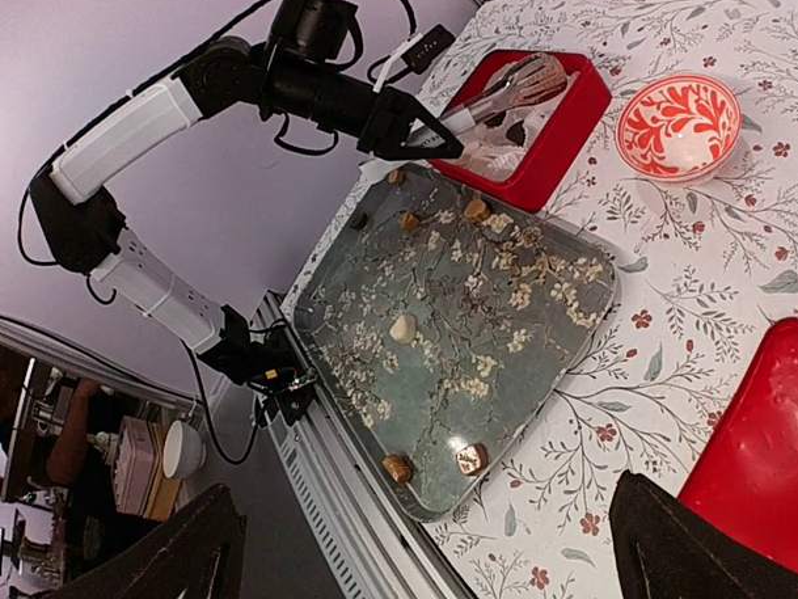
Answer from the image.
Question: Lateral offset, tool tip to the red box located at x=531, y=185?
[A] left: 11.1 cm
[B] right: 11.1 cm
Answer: [B]

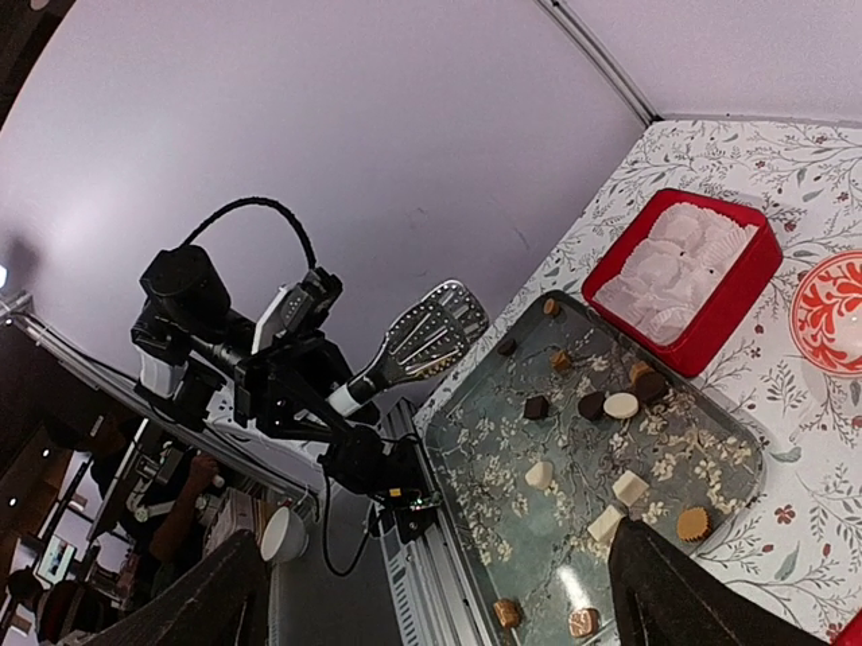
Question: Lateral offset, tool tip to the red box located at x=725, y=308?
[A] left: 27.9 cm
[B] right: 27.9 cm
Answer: [B]

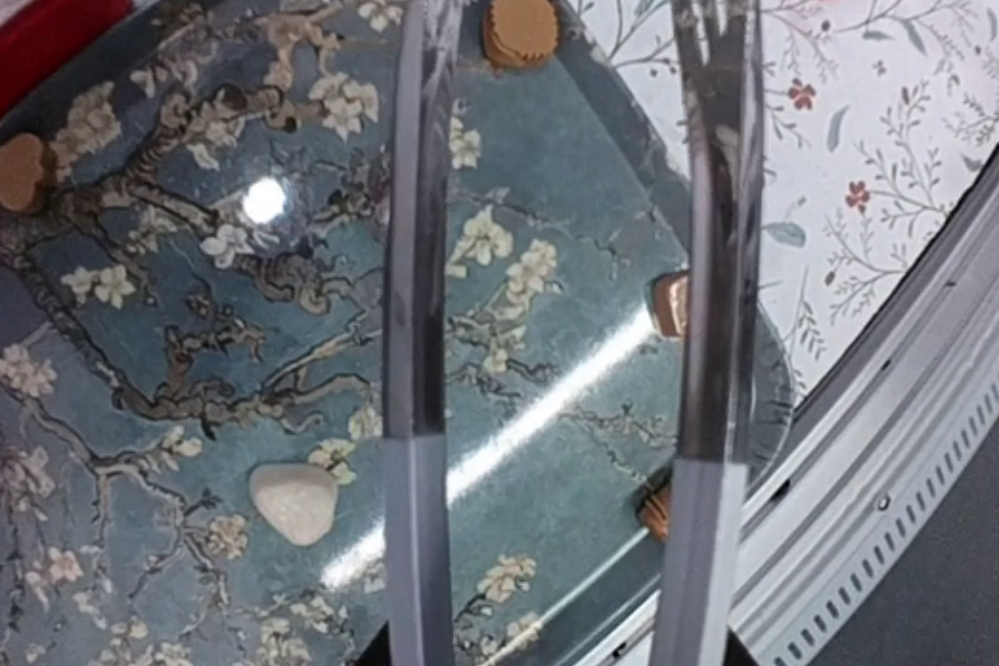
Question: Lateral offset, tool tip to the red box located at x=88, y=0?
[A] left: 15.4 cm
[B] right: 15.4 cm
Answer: [A]

